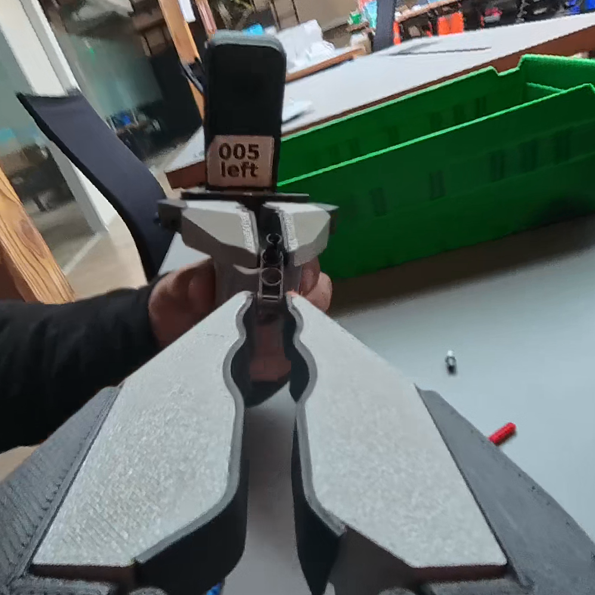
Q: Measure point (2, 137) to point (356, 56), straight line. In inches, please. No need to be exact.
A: About 118 inches.
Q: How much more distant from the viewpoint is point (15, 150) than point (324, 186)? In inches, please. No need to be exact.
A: About 147 inches.
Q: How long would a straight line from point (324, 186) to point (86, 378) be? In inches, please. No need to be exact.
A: About 9 inches.
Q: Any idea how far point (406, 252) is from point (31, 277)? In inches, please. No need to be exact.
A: About 32 inches.
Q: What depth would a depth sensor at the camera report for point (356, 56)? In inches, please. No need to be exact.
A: About 121 inches.
